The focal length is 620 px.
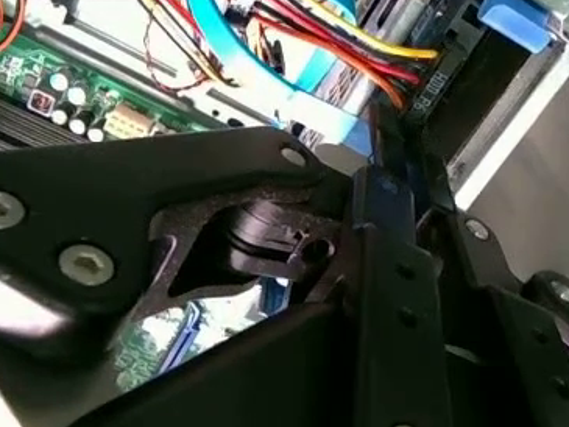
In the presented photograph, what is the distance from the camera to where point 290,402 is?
75 mm

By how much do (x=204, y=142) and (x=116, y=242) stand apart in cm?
3.1

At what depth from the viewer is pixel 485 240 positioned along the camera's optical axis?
0.406 ft

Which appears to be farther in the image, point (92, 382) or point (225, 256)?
point (225, 256)

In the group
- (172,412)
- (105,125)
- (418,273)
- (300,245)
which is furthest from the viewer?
(105,125)

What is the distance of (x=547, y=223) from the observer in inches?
8.97

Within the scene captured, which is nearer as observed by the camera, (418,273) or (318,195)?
(418,273)

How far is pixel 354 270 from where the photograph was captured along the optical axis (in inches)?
3.67

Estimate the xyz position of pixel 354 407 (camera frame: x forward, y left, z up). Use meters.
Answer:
(0.068, -0.008, -0.021)

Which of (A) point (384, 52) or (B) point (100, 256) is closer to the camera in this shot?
(B) point (100, 256)

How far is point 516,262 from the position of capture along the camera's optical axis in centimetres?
23.8

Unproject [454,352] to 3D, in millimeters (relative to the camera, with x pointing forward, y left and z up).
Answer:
(93, -26, -21)

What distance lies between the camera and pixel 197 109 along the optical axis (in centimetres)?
31.3

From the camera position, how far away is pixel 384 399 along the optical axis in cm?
7.0

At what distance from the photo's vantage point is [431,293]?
0.091 m

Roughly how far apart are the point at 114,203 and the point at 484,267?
68mm

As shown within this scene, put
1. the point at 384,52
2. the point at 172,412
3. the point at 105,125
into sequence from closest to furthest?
the point at 172,412 < the point at 384,52 < the point at 105,125

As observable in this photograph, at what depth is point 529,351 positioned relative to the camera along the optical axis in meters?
0.087

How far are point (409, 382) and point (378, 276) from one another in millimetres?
20

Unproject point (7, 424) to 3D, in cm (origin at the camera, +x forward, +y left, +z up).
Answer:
(7.0, 2.9, -2.2)

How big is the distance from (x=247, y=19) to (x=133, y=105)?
0.576 feet

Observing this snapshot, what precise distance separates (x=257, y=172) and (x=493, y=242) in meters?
0.053

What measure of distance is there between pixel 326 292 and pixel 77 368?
0.041 m
